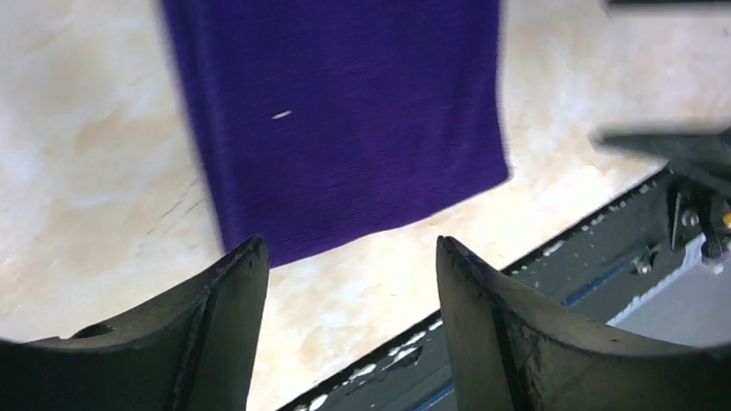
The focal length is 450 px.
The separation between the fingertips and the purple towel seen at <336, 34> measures 0.084m.
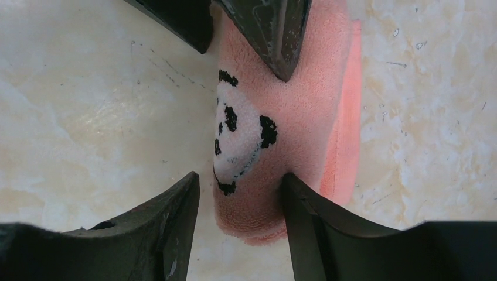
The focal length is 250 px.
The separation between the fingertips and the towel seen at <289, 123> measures 0.045m.
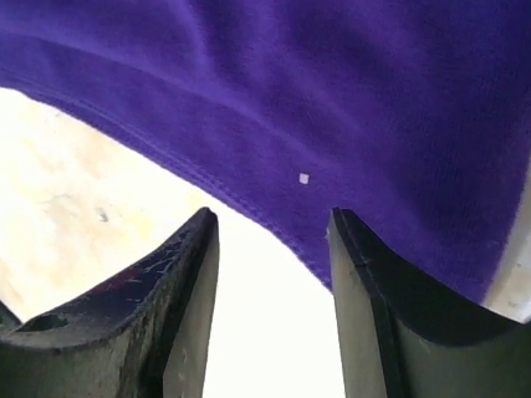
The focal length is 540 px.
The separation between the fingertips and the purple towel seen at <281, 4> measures 0.068m.
